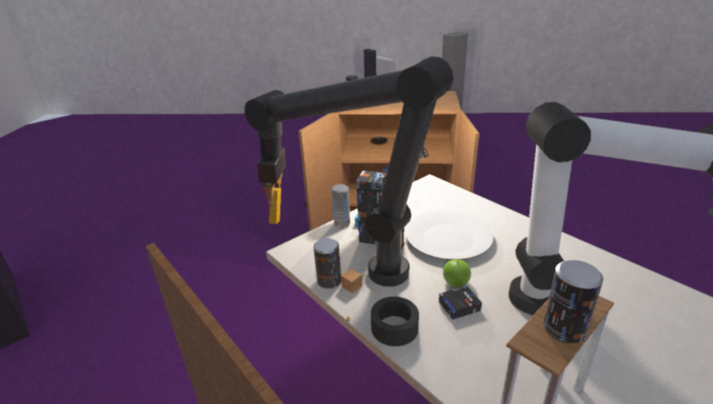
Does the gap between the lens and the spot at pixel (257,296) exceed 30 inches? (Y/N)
Y.

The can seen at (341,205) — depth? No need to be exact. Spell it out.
Fifty-five inches.

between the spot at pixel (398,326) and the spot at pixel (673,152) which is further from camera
The spot at pixel (398,326).

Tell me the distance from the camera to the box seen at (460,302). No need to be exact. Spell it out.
Forty-three inches.

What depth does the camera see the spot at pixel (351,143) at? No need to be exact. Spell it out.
Ninety-four inches.

